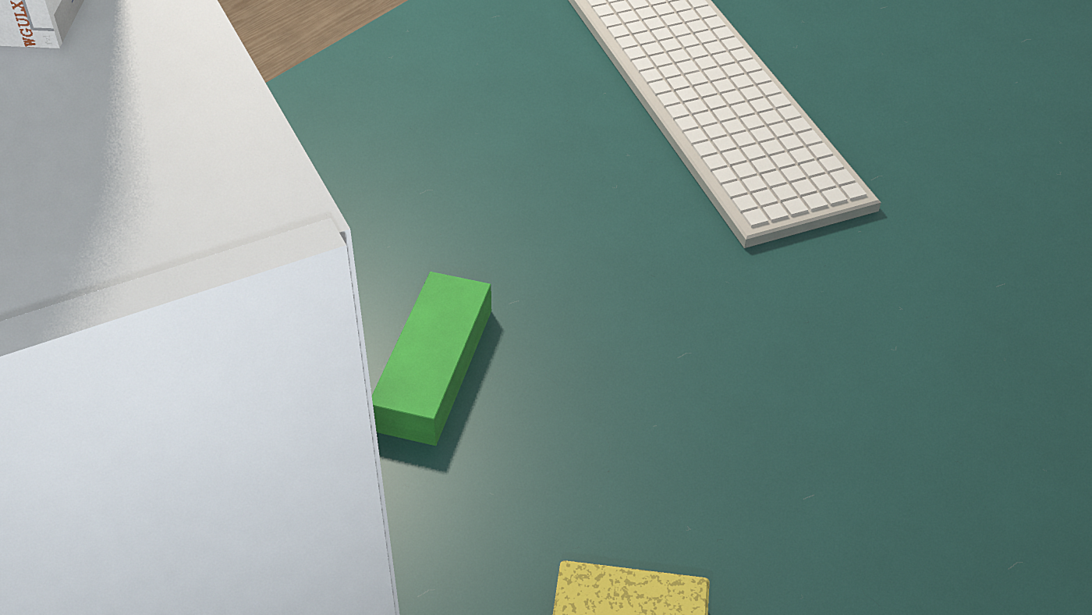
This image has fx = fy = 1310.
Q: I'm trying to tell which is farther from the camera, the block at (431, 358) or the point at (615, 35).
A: The point at (615, 35).
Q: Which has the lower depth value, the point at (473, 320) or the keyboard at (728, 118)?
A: The point at (473, 320).
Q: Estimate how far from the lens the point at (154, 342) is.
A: 359 mm.
